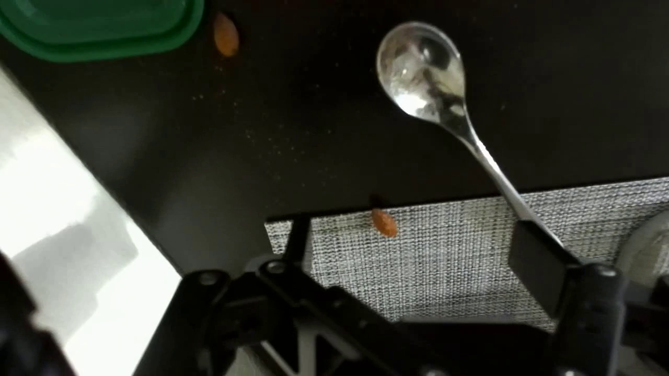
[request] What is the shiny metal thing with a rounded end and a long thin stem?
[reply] A spoon
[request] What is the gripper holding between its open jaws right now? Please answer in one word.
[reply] Nothing
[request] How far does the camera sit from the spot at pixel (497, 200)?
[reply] About 8.2 in
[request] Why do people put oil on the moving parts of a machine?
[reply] Oil reduces friction, so the parts move smoothly and wear out more slowly.
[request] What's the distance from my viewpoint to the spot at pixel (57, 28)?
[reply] About 6.5 in
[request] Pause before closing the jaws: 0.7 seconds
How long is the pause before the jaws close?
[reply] 0.7 seconds
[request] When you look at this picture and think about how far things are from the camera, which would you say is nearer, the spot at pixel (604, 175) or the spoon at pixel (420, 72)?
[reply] The spoon at pixel (420, 72)
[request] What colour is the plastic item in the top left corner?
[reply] The plastic item in the top left corner is green.
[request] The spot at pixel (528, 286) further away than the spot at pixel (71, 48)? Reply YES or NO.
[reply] NO
